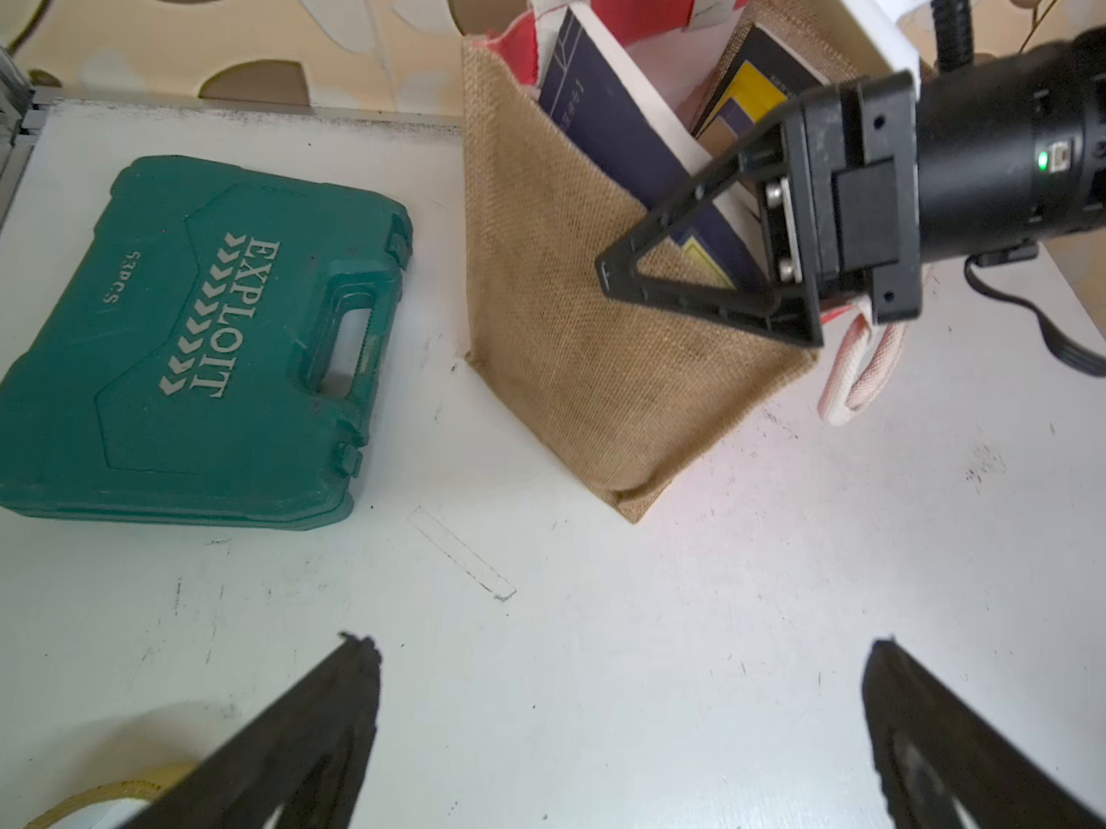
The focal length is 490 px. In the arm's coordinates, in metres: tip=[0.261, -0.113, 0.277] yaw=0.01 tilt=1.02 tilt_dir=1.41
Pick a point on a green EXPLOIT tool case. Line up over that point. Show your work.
Green EXPLOIT tool case: at (160, 414)
Where the gripper would land: (519, 683)
Error right in the image ≈ -0.229 m
Error up in the image ≈ 0.131 m
Image right, in the arm's axes = (cos(yaw), sin(yaw)) = (cos(0.01), sin(0.01)) = (1.000, 0.010)
Image up, in the arm's axes = (-sin(yaw), cos(yaw)) = (-0.010, 1.000)
Move = error right · image right + error up · image up = -0.229 · (1.000, 0.010) + 0.131 · (-0.010, 1.000) = (-0.230, 0.129) m
Target = tip + move = (0.261, -0.113) + (-0.230, 0.129) = (0.031, 0.016) m
Distance to move = √((-0.230)² + 0.129²) = 0.264 m
Lined up before the move (within 0.02 m)? 0.264 ≥ 0.02, so no
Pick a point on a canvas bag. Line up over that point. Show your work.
Canvas bag: at (631, 383)
Where the gripper would land: (519, 683)
Error right in the image ≈ 0.034 m
Error up in the image ≈ 0.128 m
Image right, in the arm's axes = (cos(yaw), sin(yaw)) = (cos(0.01), sin(0.01)) = (1.000, 0.010)
Image up, in the arm's axes = (-sin(yaw), cos(yaw)) = (-0.010, 1.000)
Move = error right · image right + error up · image up = 0.034 · (1.000, 0.010) + 0.128 · (-0.010, 1.000) = (0.033, 0.128) m
Target = tip + move = (0.261, -0.113) + (0.033, 0.128) = (0.294, 0.015) m
Distance to move = √(0.033² + 0.128²) = 0.132 m
Lined up before the move (within 0.02 m)? 0.132 ≥ 0.02, so no
